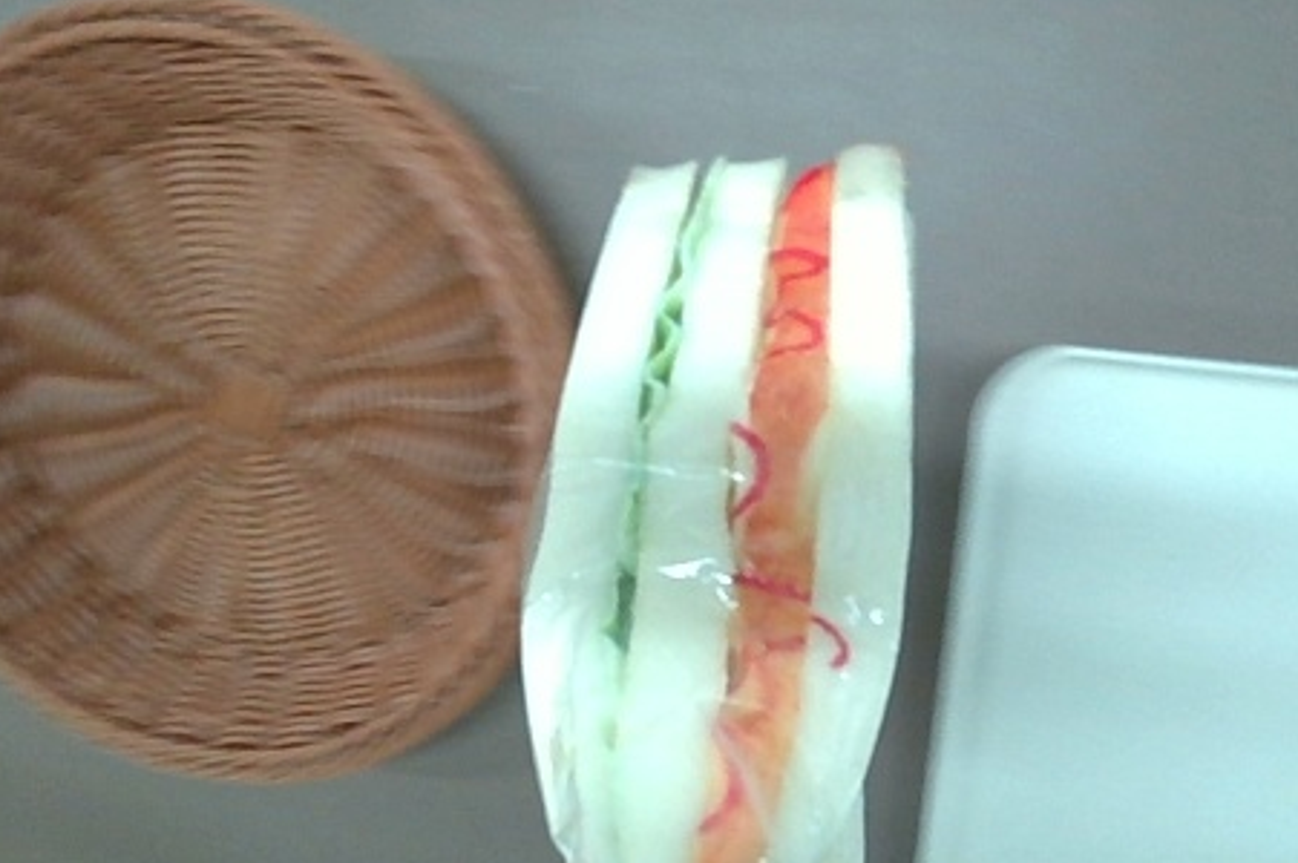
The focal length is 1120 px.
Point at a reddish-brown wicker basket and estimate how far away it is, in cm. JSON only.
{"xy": [214, 317], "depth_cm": 44.4}
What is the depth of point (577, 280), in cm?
43.9
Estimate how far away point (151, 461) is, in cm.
46.1
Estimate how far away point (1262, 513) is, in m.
0.433
